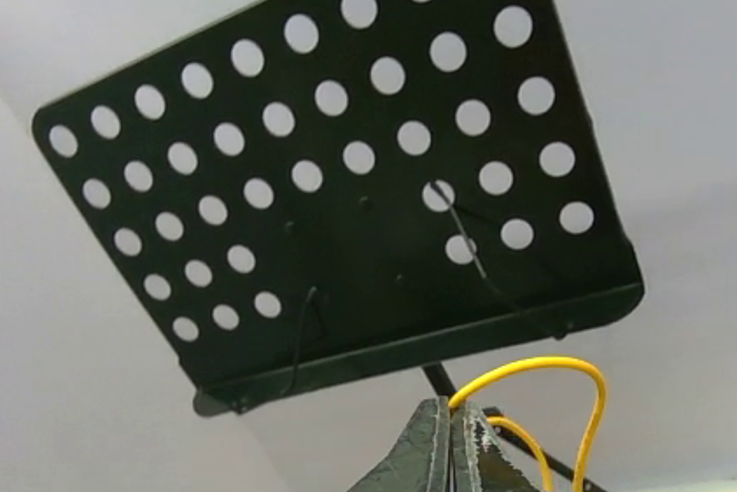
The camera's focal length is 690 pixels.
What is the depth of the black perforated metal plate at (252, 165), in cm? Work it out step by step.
True span ≈ 27.2 cm
Opposite edges: (266, 0), (433, 361)
Span in the image = sqrt((433 - 266)^2 + (361 - 0)^2) = 398 px
Depth = focal length * true span / span in the image = 690 * 27.2 / 398 = 47.2 cm
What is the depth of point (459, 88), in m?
0.434
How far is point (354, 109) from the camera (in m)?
0.455
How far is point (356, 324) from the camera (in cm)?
54.7
